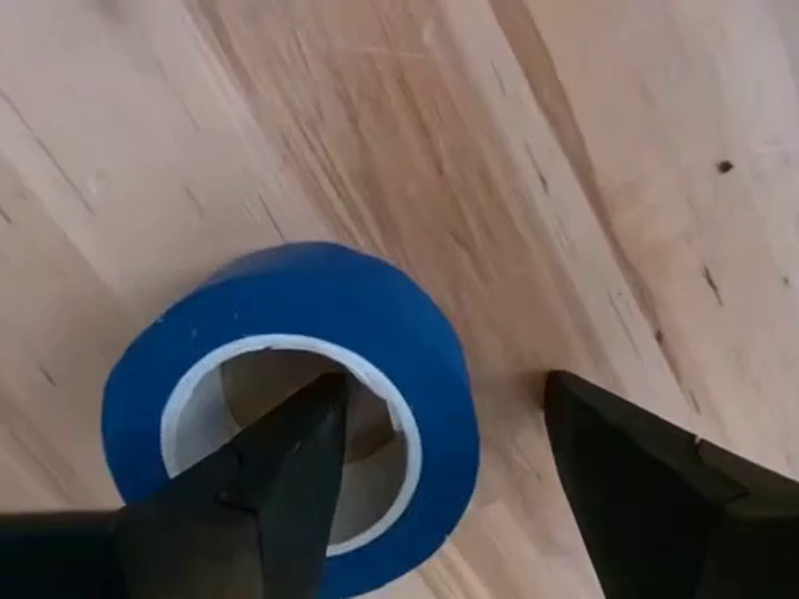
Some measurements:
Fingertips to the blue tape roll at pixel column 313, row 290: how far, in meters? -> 0.041 m.
